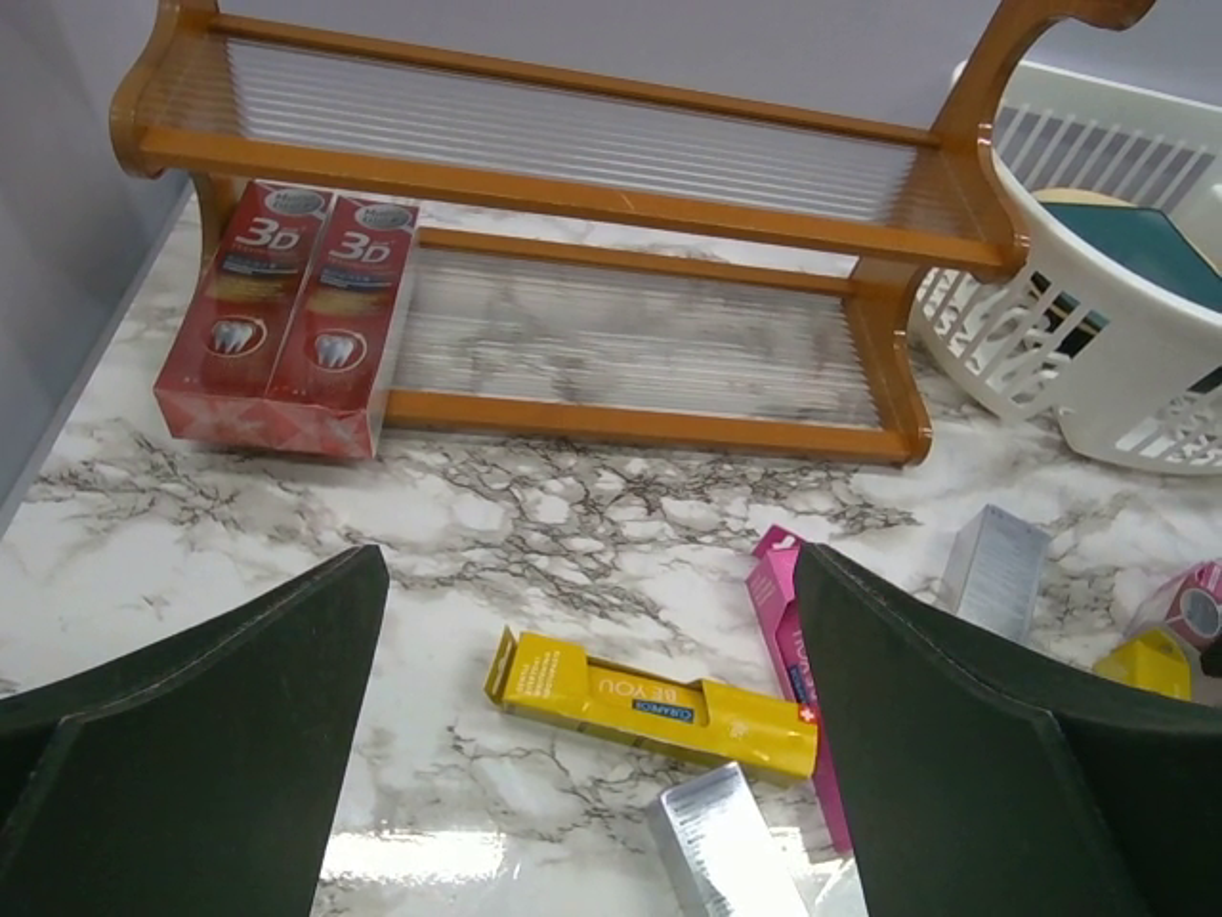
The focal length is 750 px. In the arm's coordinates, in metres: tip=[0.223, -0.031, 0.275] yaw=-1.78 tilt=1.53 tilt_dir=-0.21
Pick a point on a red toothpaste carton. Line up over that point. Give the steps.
Red toothpaste carton: pixel (218, 367)
Spot straight below the gripper: (502, 840)
Gap right in the image ≈ -0.178 m
Gap up in the image ≈ 0.213 m
Image right, in the arm's axes = (cos(yaw), sin(yaw)) = (cos(-1.78), sin(-1.78)) = (-0.208, -0.978)
Image up, in the arm's axes = (-sin(yaw), cos(yaw)) = (0.978, -0.208)
Move = gap right × image right + gap up × image up = -0.178 × (-0.208, -0.978) + 0.213 × (0.978, -0.208) = (0.245, 0.130) m
Goal = tip + move = (0.223, -0.031) + (0.245, 0.130) = (0.468, 0.099) m
Distance to move = √(0.245² + 0.130²) = 0.277 m
Lined up before the move (within 0.02 m)? 0.277 ≥ 0.02, so no
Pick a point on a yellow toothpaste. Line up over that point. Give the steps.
Yellow toothpaste: pixel (545, 679)
Spot straight below the gripper: (502, 840)
Gap right in the image ≈ 0.013 m
Gap up in the image ≈ 0.066 m
Image right, in the arm's axes = (cos(yaw), sin(yaw)) = (cos(-1.78), sin(-1.78)) = (-0.208, -0.978)
Image up, in the arm's axes = (-sin(yaw), cos(yaw)) = (0.978, -0.208)
Move = gap right × image right + gap up × image up = 0.013 × (-0.208, -0.978) + 0.066 × (0.978, -0.208) = (0.062, -0.026) m
Goal = tip + move = (0.223, -0.031) + (0.062, -0.026) = (0.285, -0.057) m
Distance to move = √(0.062² + (-0.026)²) = 0.067 m
Lined up before the move (within 0.02 m)? 0.067 ≥ 0.02, so no
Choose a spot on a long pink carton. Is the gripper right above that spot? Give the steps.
Long pink carton: pixel (770, 583)
Spot straight below the gripper: (502, 840)
Gap right in the image ≈ 0.140 m
Gap up in the image ≈ 0.136 m
Image right, in the arm's axes = (cos(yaw), sin(yaw)) = (cos(-1.78), sin(-1.78)) = (-0.208, -0.978)
Image up, in the arm's axes = (-sin(yaw), cos(yaw)) = (0.978, -0.208)
Move = gap right × image right + gap up × image up = 0.140 × (-0.208, -0.978) + 0.136 × (0.978, -0.208) = (0.104, -0.165) m
Goal = tip + move = (0.223, -0.031) + (0.104, -0.165) = (0.327, -0.196) m
Distance to move = √(0.104² + (-0.165)²) = 0.195 m
Lined up (within 0.02 m)? 0.195 ≥ 0.02, so no
